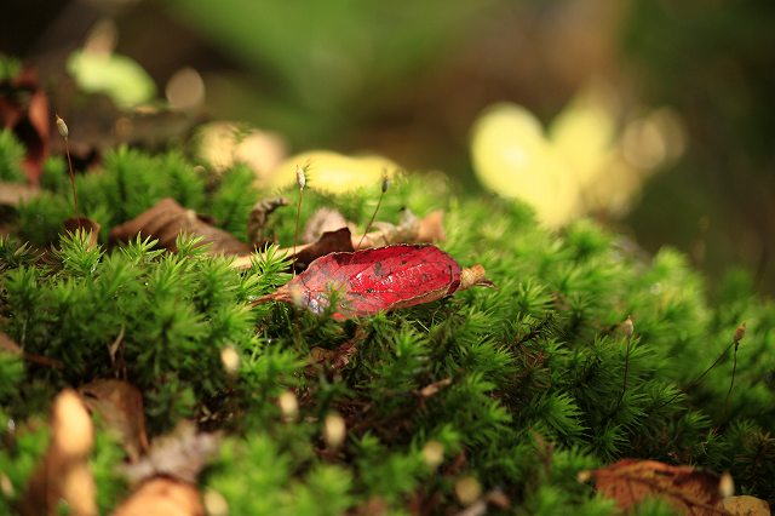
> Find the depth of the curled brown leaf at pixel 173,227. A rough figure will do. Answer in a sentence.
Judging by eye, the curled brown leaf at pixel 173,227 is 26 centimetres from the camera.
> How do point 150,359 and the yellow blurred leaf at pixel 333,171 compare, which is closer to the camera? Answer in a sentence.
The nearer to the camera, of point 150,359 and the yellow blurred leaf at pixel 333,171, is point 150,359.
> What's the distance to the thin stem at pixel 297,225 from the camera position? A rough figure will do. Answer in a sentence.
The camera is separated from the thin stem at pixel 297,225 by 25 centimetres.
> Roughly how far is point 647,333 from the curled brown leaf at pixel 173,227 in the actual scene? A rough figure will do. Answer in a sentence.
The vector from point 647,333 to the curled brown leaf at pixel 173,227 has a length of 11 centimetres.
> In this image, is the fallen leaf at pixel 374,281 over 48 centimetres away from the camera?
Nope.
> How far off is the yellow blurred leaf at pixel 333,171 from the fallen leaf at pixel 374,281? A rough figure will do. Reply in plain English.
Straight-line distance, the fallen leaf at pixel 374,281 to the yellow blurred leaf at pixel 333,171: 15 centimetres.
